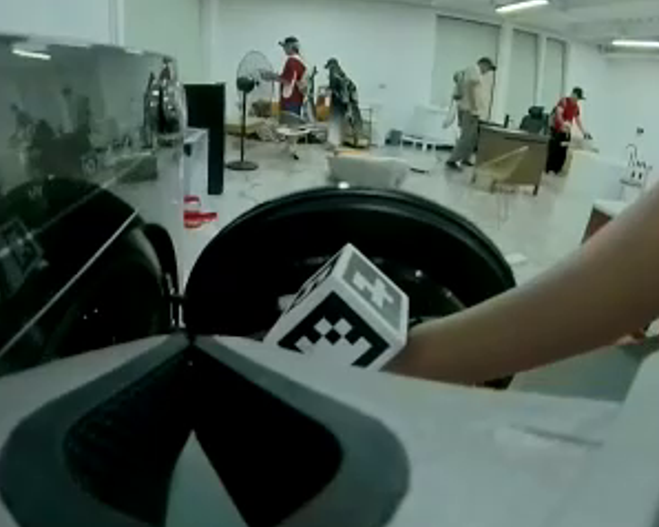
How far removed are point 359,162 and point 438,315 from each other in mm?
3260

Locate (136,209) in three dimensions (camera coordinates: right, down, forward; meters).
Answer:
(-0.157, -0.040, 0.243)

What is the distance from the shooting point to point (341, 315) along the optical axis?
0.220m

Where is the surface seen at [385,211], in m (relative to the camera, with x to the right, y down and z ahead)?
(0.060, -0.053, 0.368)

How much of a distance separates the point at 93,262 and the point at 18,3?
3.941 ft

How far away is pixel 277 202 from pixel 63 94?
11.09 inches

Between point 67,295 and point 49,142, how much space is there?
0.290 ft

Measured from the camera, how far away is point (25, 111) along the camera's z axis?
0.091m

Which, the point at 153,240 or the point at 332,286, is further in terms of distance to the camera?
the point at 153,240

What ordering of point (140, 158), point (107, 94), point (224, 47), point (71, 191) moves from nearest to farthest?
point (71, 191), point (107, 94), point (140, 158), point (224, 47)

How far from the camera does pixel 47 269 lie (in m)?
0.128

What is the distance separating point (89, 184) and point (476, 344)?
0.280m

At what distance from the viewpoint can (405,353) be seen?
0.260 m

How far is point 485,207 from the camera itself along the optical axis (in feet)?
12.131

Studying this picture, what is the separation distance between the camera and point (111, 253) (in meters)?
0.207

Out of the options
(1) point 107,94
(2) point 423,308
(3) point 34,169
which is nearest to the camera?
(3) point 34,169

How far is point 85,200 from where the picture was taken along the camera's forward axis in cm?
15.6

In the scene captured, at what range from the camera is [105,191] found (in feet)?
0.591

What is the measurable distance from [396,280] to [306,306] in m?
0.197

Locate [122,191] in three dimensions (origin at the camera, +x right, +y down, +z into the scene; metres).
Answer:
(-0.149, -0.049, 0.209)

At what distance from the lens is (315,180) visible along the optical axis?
3.642 m

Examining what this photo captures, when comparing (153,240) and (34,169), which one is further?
(153,240)

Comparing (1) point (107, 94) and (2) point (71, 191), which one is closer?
(2) point (71, 191)
